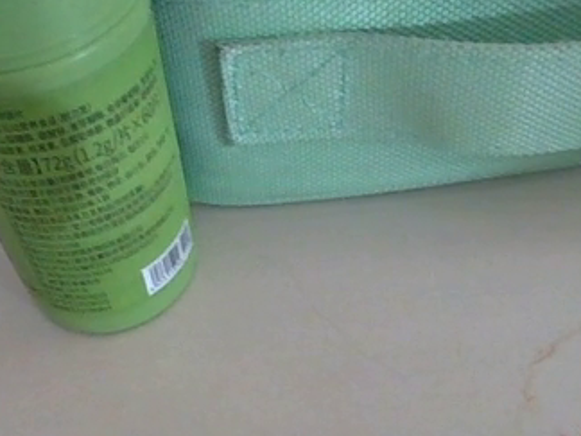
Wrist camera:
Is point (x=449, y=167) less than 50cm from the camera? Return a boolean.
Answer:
true
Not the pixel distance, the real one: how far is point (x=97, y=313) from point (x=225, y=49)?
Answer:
That's roughly 7.3cm.
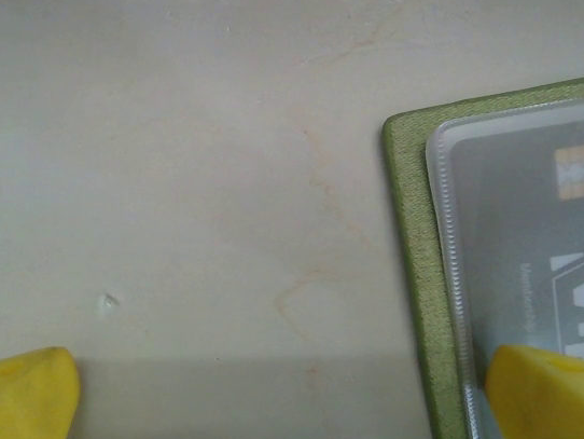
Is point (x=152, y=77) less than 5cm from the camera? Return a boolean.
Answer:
false
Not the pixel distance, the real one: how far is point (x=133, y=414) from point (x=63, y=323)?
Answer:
That's roughly 2.7cm.
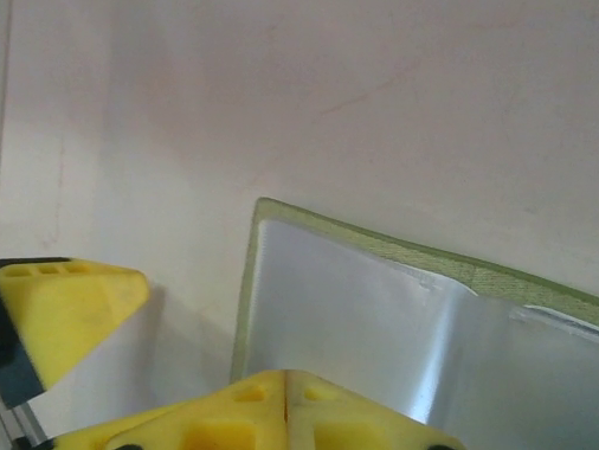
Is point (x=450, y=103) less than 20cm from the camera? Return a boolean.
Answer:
true
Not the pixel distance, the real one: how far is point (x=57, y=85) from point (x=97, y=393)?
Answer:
That's roughly 23.1cm.
